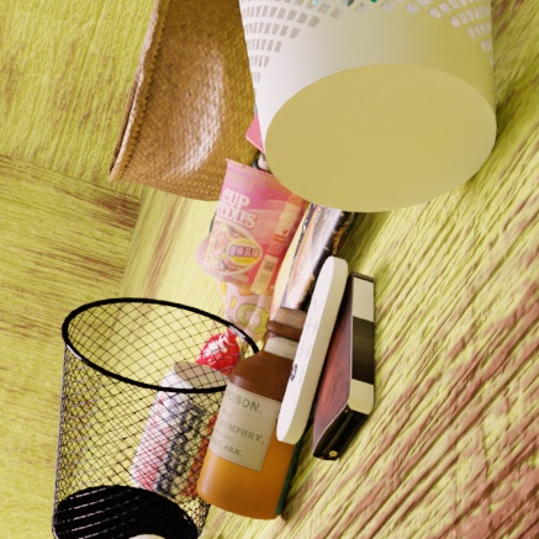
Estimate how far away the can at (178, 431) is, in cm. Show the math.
Opposite edges: (196, 362), (157, 493)
Physical span ≈ 14.3 cm
Span in the image = sqrt((196 - 157)^2 + (493 - 362)^2) = 137 px
Focal length ≈ 1130 px
Distance = focal length * physical span / span in the image = 1130 * 14.3 / 137 = 117.9 cm
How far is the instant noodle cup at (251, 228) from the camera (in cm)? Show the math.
Opposite edges: (269, 173), (232, 285)
Physical span ≈ 11.0 cm
Span in the image = sqrt((269 - 232)^2 + (285 - 173)^2) = 118 px
Distance = focal length * physical span / span in the image = 1130 * 11.0 / 118 = 105.3 cm
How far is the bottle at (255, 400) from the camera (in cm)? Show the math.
Opposite edges: (296, 309), (235, 514)
Physical span ≈ 16.4 cm
Span in the image = sqrt((296 - 235)^2 + (514 - 309)^2) = 214 px
Distance = focal length * physical span / span in the image = 1130 * 16.4 / 214 = 86.6 cm
